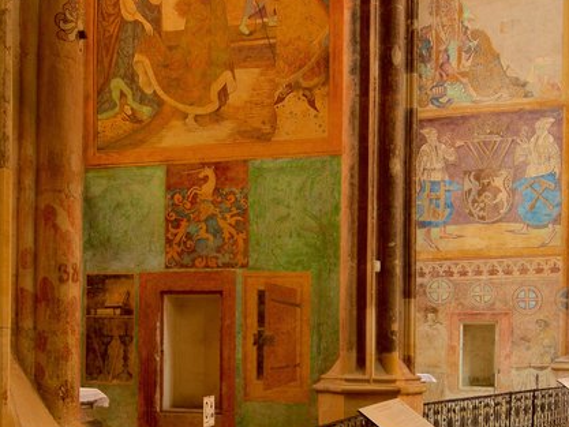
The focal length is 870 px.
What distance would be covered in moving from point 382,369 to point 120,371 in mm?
3063

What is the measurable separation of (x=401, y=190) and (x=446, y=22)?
7703 mm

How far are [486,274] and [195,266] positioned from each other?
22.8ft

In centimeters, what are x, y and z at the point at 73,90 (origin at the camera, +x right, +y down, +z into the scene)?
(-80, -47, 333)

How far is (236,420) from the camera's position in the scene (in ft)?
28.0

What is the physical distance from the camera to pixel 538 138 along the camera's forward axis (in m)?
14.1

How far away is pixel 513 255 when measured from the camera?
14.2m

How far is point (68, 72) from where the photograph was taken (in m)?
3.32

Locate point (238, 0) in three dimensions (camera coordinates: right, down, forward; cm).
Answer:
(-47, -216, 887)

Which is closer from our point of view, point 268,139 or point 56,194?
point 56,194

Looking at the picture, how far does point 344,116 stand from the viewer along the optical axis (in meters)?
7.99

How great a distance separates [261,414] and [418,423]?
8.88 feet

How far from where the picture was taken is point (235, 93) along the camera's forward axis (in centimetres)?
884

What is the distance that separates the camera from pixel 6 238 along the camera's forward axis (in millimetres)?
3010

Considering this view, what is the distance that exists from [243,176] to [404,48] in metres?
2.01

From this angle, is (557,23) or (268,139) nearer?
(268,139)

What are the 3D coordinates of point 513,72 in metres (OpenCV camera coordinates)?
(3.80, -2.32, 14.35)

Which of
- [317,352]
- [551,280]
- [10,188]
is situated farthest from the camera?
[551,280]

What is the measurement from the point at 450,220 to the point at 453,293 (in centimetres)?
125

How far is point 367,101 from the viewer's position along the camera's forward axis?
7.81m

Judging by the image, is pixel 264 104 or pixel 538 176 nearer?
pixel 264 104

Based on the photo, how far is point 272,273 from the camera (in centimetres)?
845

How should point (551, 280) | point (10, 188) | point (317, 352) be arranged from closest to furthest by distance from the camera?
point (10, 188) < point (317, 352) < point (551, 280)
